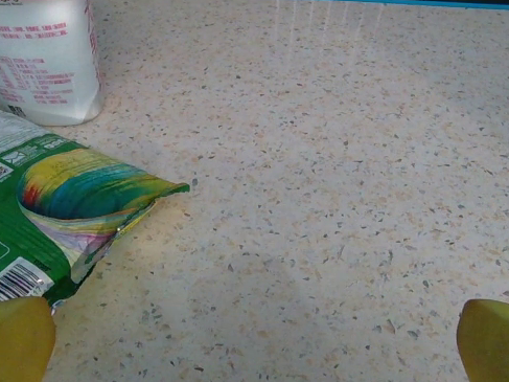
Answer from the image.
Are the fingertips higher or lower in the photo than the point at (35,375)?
higher
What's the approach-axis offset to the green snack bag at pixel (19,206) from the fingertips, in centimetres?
roughly 7.8 centimetres
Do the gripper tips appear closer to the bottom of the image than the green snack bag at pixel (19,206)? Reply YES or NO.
YES
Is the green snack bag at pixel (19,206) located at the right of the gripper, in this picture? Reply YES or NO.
NO
